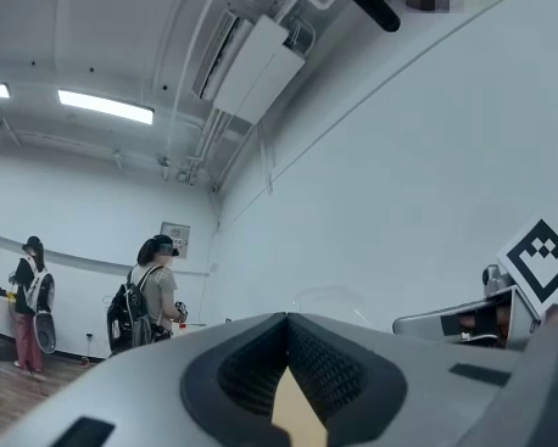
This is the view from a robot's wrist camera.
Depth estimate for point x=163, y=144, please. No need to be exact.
From the viewpoint of this photo, point x=163, y=144 is 2.45 meters away.
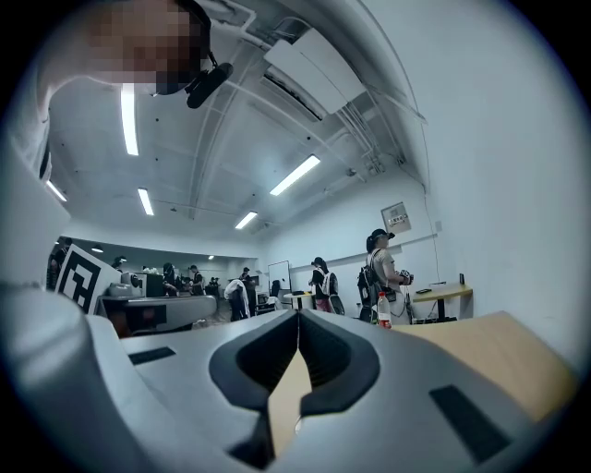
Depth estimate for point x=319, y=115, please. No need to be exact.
From the viewpoint of this photo, point x=319, y=115 is 1.38 meters away.
